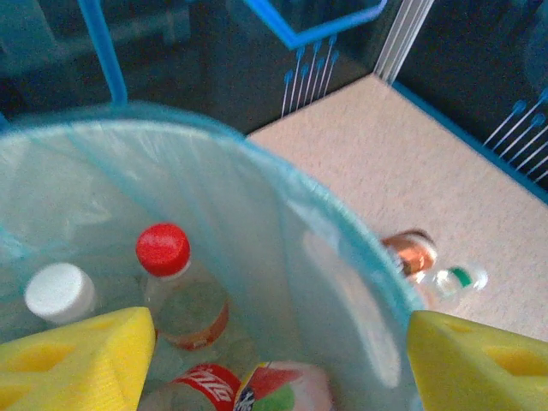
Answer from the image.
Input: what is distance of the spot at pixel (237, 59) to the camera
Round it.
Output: I'd say 18 in.
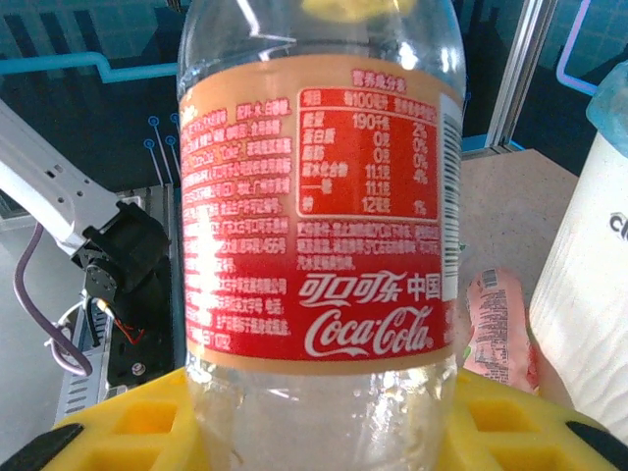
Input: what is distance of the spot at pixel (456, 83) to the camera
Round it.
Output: I'd say 3 in.
